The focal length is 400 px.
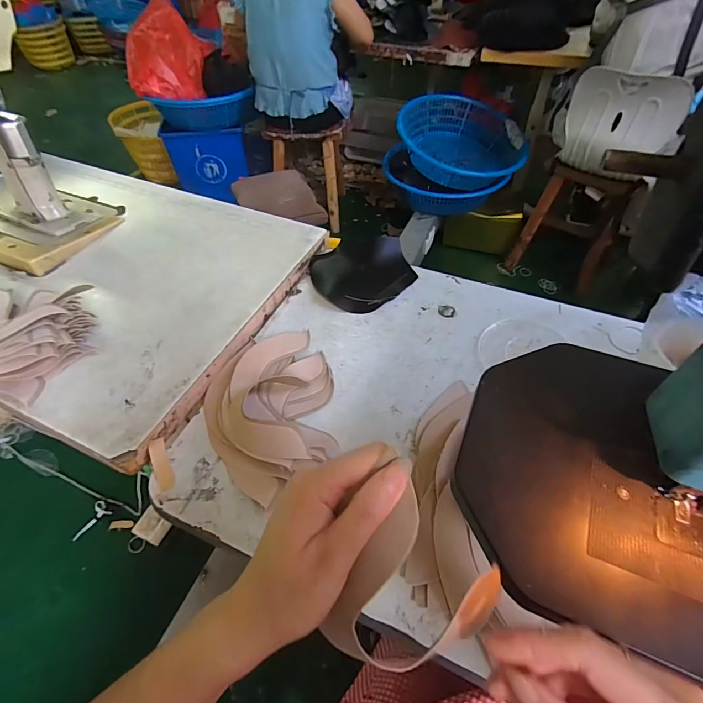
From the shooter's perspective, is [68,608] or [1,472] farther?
[1,472]

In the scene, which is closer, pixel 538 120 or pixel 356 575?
pixel 356 575

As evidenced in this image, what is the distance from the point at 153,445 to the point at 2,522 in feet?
3.462

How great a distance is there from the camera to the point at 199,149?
1855 mm

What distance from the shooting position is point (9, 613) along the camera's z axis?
105.8 cm

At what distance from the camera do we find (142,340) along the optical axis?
0.595 m

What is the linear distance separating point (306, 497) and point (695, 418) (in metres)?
0.211

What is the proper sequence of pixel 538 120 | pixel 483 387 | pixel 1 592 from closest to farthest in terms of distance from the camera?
pixel 483 387 < pixel 1 592 < pixel 538 120

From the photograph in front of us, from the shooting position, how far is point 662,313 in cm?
48.5

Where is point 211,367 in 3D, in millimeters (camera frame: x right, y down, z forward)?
(-201, 24, 572)

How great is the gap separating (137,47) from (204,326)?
64.23 inches

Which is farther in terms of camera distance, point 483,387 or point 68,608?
point 68,608

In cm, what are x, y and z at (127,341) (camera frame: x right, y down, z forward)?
(-33.4, -1.5, 59.1)

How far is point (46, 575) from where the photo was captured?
1.098 metres

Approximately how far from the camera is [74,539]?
112.9 centimetres

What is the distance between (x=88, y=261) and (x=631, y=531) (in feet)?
2.806

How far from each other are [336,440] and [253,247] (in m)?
0.412

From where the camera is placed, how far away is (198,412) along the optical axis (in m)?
0.555

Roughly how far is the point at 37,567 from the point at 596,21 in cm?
239.3

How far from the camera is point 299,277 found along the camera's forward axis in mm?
718

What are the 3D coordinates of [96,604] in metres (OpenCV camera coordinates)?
(-0.713, 0.708, 1.111)

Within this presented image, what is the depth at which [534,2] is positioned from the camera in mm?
1481

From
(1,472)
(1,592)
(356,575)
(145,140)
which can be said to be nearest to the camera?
(356,575)
